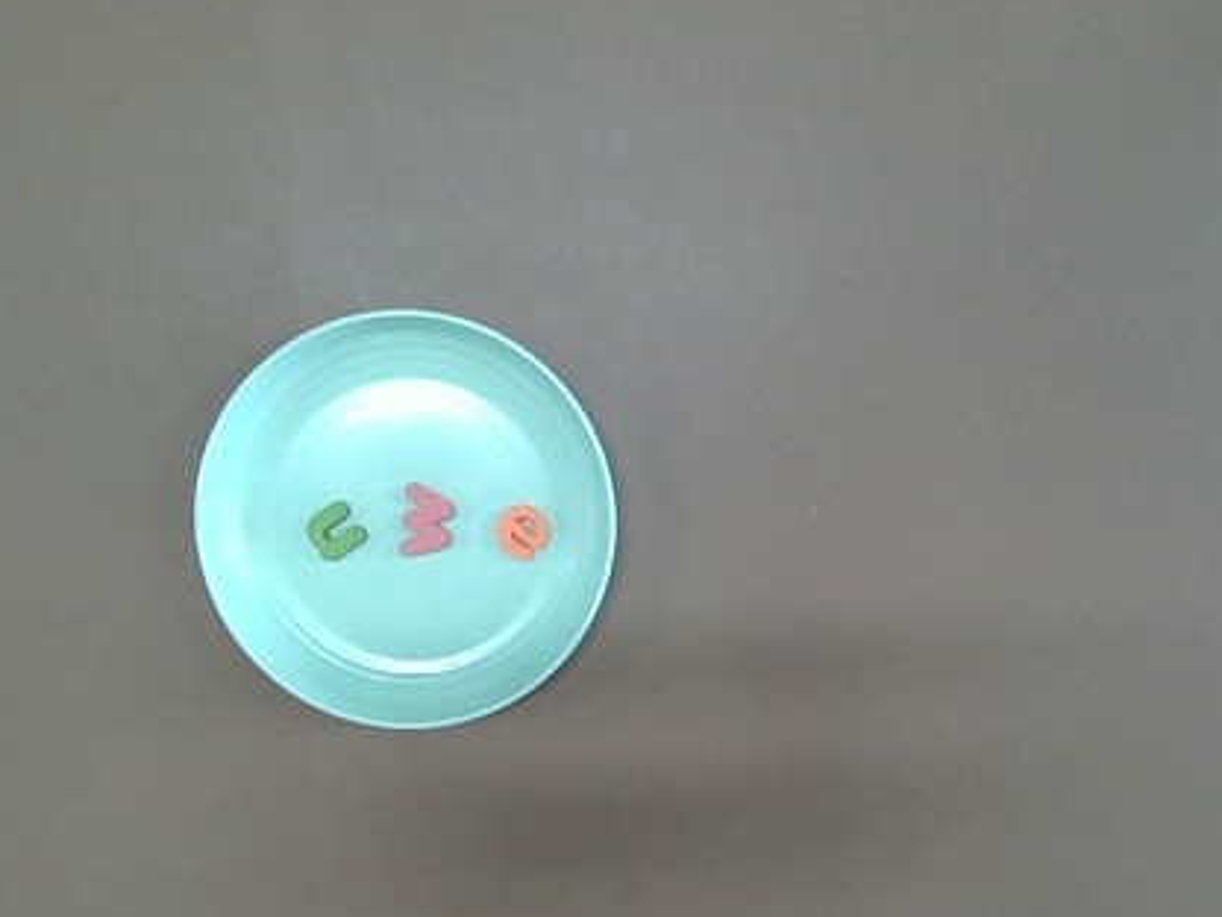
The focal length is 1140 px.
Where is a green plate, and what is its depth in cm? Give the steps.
Location: (406, 665)
Edges: (192, 520), (618, 520)
Apparent size = 618 - 192 = 426 px
Real size ≈ 20.1 cm
Depth = focal length · real size / apparent size = 1140 · 20.1 / 426 = 53.8 cm
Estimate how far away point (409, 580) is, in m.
0.559
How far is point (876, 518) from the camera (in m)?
0.560
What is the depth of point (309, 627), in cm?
55.8
